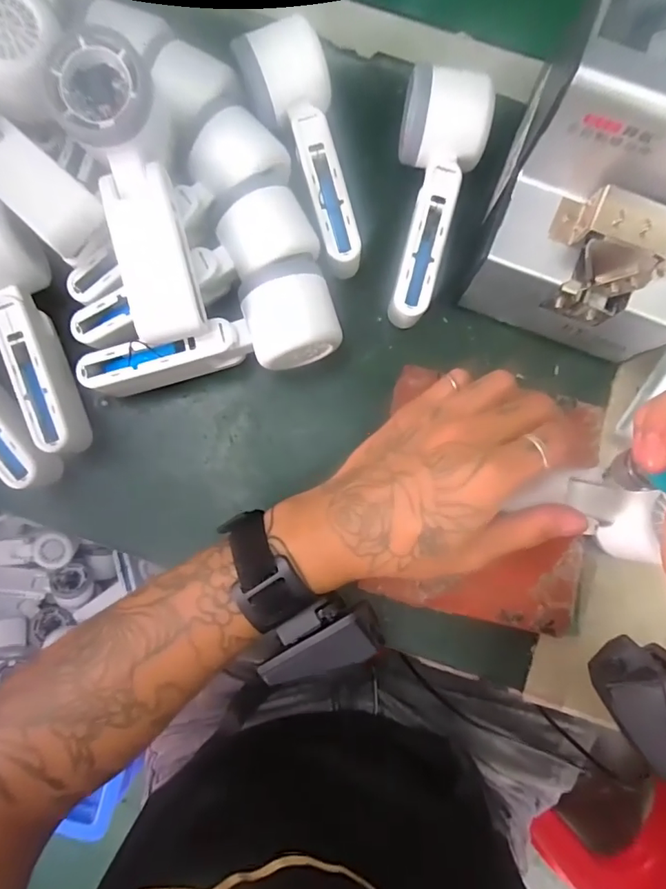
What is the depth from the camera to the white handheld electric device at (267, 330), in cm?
33.5
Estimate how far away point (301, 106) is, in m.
0.311
